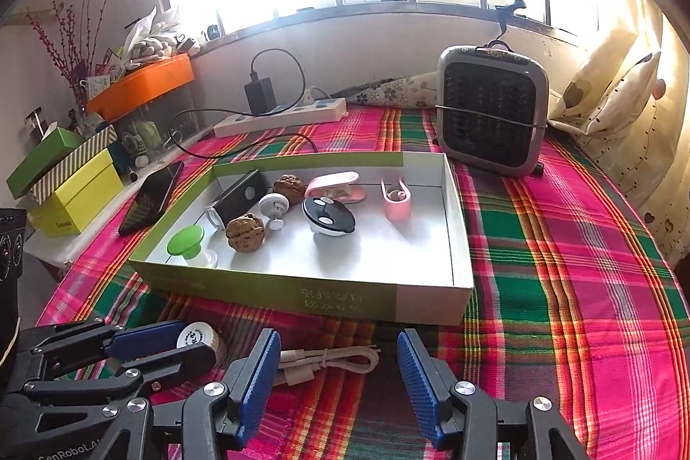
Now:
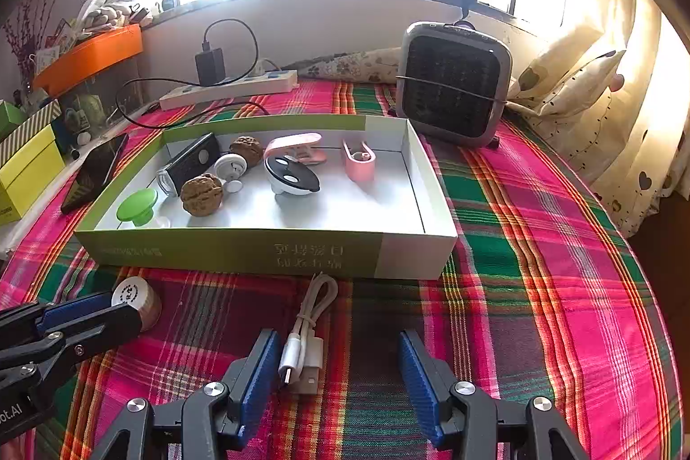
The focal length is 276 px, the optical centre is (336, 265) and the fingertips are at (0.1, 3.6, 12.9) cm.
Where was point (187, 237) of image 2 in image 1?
[227, 277]
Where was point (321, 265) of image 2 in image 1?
[345, 308]
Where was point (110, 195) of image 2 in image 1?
[162, 228]
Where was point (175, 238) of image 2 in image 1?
[217, 276]
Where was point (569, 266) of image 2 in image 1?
[604, 307]
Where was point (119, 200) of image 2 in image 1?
[170, 234]
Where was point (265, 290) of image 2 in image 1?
[294, 327]
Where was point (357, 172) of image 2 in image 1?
[392, 212]
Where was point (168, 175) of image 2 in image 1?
[215, 212]
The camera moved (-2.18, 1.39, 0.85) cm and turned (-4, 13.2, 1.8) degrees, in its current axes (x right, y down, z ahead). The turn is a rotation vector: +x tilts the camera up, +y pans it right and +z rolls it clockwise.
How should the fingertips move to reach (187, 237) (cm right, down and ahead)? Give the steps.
In image 1: (227, 277)
Lens distortion: too large to triangulate
Depth by eye ~ 12.5 cm
Right of the camera ~ -7.6 cm
Down from the camera ~ -1.5 cm
From the fingertips = (right, down, depth) - fingertips = (-7.6, -1.5, 12.5) - (0.1, 3.6, 12.9) = (-7.7, -5.1, -0.4) cm
If I closed now, would that point be between the fingertips? no
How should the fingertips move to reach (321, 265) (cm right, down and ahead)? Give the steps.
In image 1: (345, 308)
Lens distortion: small
With the camera's turn undone = (345, 308) rotated by (4, -13.2, -1.8) degrees = (282, 290)
Parallax in x = 282 - 321 = -39 px
Pixels from centre = 282 - 336 = -54 px
Depth = (focal length * move right - pixels from centre * move ahead) / parallax = (276 * (-2.18) - (-54) * 0.85) / (-39) = (-601.68 - (-45.9)) / (-39) = -555.78 / (-39) = 14.3 cm
Right of the camera = (x - centre x) * depth / focal length = (321 - 336) * 14.3 / 276 = -0.8 cm
Down from the camera = (y - centre y) * depth / focal length = (265 - 265) * 14.3 / 276 = 0.0 cm
From the fingertips = (right, down, depth) - fingertips = (-0.8, 0.0, 14.3) - (0.1, 3.6, 12.9) = (-0.9, -3.6, 1.4) cm
If I closed now, would that point be between the fingertips? no
